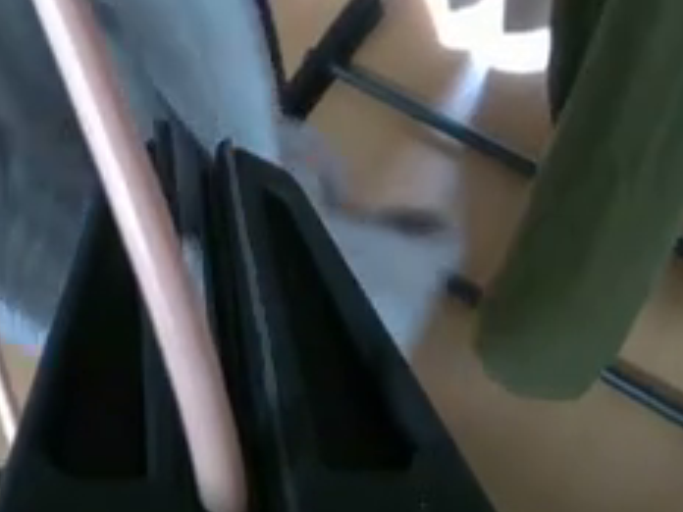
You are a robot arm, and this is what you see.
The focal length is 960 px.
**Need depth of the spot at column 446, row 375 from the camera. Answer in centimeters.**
107.5 centimeters.

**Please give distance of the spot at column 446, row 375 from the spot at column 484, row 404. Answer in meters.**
The distance is about 0.049 meters.

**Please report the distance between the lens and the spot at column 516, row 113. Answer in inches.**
Estimated at 45.6 inches.

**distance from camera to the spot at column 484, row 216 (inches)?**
The spot at column 484, row 216 sits about 44.2 inches away.

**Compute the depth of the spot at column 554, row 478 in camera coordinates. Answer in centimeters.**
Approximately 102.5 centimeters.

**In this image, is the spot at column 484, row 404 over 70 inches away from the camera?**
No.

